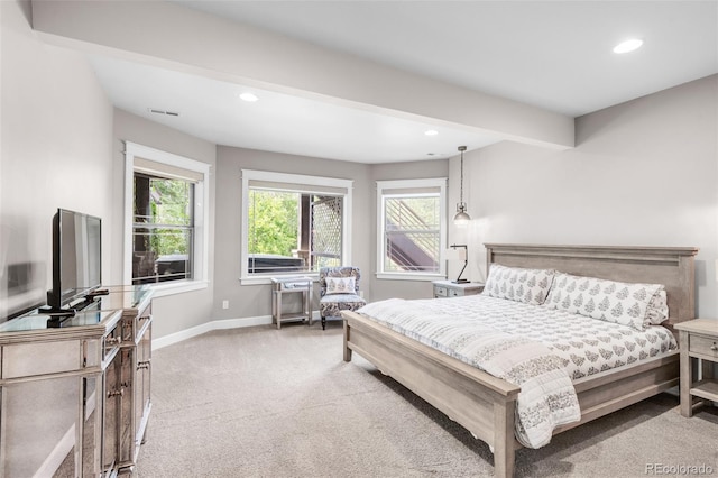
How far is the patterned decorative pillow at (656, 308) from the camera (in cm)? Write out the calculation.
Endpoints: (660, 287), (660, 324)
True size: about 30.4 cm
Size in pixels = 324 - 287 = 37 px
Focal length: about 360 px
Depth = focal length * true size / size in pixels = 360 * 30.4 / 37 = 295.8 cm
